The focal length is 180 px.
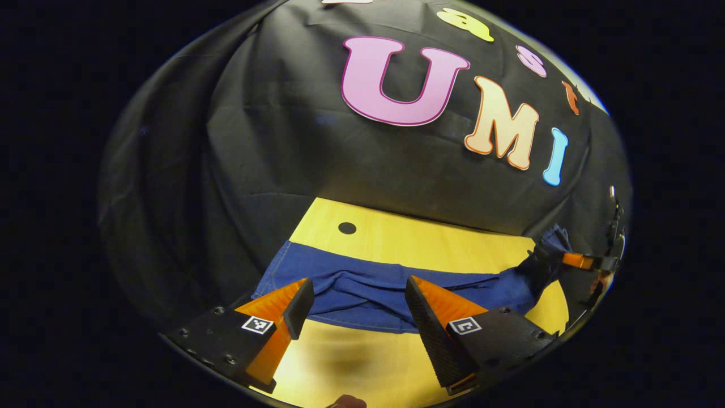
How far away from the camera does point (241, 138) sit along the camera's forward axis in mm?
448

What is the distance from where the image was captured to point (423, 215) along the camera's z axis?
58.7 cm

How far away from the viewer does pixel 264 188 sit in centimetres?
56.8

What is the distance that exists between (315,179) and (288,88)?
0.333m

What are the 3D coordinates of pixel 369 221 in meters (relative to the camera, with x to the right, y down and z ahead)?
(0.021, 0.049, 0.544)

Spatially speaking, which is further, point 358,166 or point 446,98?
point 358,166

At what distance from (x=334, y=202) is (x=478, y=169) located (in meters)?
0.477

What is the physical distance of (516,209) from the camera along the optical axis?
0.503 m

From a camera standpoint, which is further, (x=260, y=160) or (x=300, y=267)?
(x=260, y=160)

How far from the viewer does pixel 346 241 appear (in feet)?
1.514

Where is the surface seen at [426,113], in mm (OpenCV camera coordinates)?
(162, -269, 376)

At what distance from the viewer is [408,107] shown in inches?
14.78

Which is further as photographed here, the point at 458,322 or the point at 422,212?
the point at 422,212

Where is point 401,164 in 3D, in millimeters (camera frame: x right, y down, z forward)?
(109, -135, 481)

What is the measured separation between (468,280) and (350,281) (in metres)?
0.299

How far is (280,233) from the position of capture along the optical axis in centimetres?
66.5

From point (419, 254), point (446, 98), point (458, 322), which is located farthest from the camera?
point (419, 254)

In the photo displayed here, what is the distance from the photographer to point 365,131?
43.4 centimetres

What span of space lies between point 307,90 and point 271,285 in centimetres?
53.8

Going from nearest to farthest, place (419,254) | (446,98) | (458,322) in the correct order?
(458,322) → (446,98) → (419,254)

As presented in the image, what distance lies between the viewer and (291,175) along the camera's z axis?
547 millimetres

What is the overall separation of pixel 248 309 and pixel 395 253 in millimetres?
413

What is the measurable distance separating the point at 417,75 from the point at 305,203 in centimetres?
56.1
